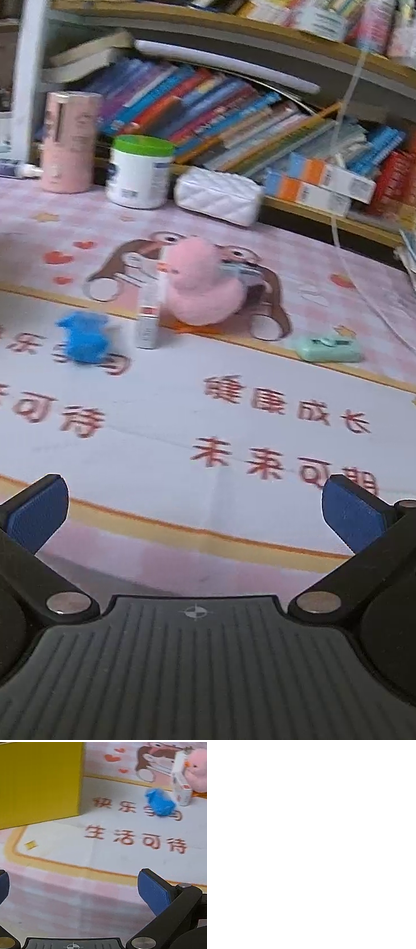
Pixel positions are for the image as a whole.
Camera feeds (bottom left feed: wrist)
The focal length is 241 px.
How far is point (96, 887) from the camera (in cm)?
24.7
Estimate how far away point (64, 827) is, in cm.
31.6
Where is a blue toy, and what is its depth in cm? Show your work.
Position in the image: (159, 802)
Endpoints: (151, 788), (169, 815)
Span in the image = sqrt((169 - 151)^2 + (815 - 788)^2) = 32 px
Physical span: about 4.8 cm
Depth = focal length * physical span / span in the image = 241 * 4.8 / 32 = 36.1 cm
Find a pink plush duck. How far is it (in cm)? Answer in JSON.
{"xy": [202, 773], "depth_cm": 35.0}
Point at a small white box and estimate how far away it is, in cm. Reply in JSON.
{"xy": [181, 779], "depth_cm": 36.8}
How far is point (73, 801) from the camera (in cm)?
31.5
